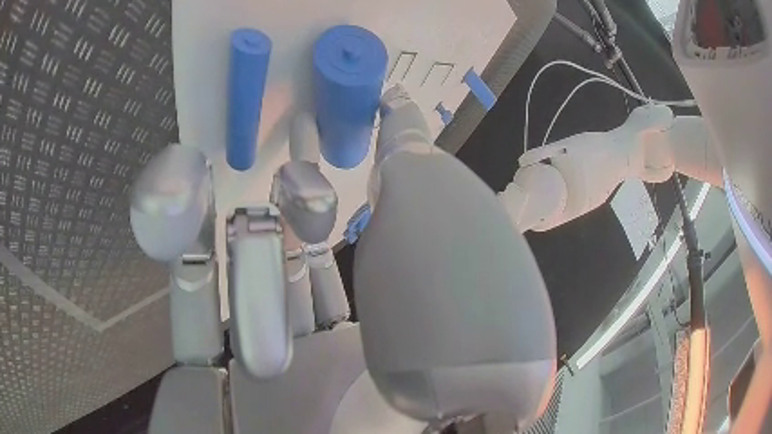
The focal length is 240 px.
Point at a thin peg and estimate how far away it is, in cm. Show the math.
Location: (244, 96)
Endpoints: (243, 171), (251, 30)
Apparent size = sqrt((251 - 243)^2 + (171 - 30)^2) = 141 px
Real size: about 4.9 cm
Distance from the camera = focal length * real size / apparent size = 240 * 4.9 / 141 = 8.3 cm
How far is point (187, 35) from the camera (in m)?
0.06
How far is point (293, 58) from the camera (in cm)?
10.3
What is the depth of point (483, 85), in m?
0.24
